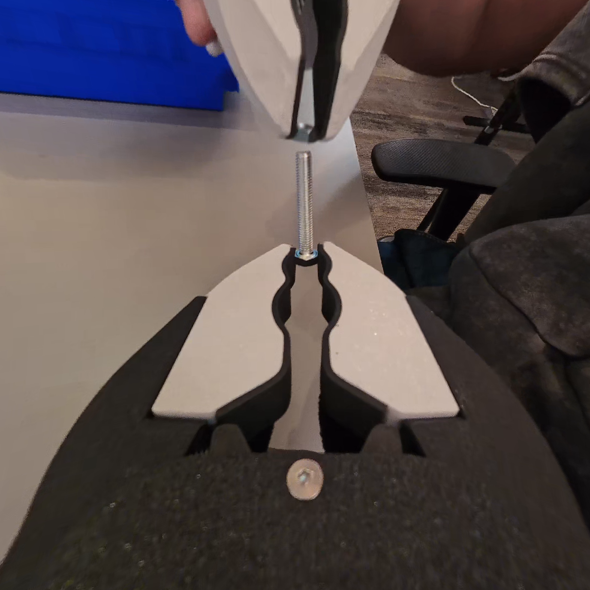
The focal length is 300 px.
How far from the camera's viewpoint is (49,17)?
0.822ft

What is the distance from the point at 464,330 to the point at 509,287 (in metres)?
0.04

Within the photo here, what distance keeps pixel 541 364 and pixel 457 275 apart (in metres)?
0.08

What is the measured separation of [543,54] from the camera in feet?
0.67

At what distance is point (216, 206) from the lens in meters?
0.27

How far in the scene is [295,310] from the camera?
23.1cm

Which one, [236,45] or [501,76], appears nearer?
[236,45]

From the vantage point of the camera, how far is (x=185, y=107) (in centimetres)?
33.6

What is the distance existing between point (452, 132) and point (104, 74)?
6.704 feet

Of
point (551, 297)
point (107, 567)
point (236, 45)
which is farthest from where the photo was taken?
point (551, 297)

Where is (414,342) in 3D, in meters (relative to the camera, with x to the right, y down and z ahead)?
(0.031, 0.012, 0.078)

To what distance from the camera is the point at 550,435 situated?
20.7cm

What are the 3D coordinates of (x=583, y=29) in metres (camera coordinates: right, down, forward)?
(0.204, -0.188, 0.186)

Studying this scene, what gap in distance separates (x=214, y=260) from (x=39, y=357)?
0.12 metres

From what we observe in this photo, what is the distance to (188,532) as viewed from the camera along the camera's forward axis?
4.7cm

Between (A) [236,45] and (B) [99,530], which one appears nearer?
(B) [99,530]

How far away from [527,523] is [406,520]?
0.02 metres

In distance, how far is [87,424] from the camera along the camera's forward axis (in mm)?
65

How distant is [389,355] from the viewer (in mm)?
75

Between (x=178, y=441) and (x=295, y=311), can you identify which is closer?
(x=178, y=441)

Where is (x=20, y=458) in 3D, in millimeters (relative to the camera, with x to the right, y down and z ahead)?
(-140, 82, 171)

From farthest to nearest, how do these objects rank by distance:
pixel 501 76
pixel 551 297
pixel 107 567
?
pixel 501 76 > pixel 551 297 > pixel 107 567

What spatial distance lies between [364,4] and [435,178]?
1.144 ft
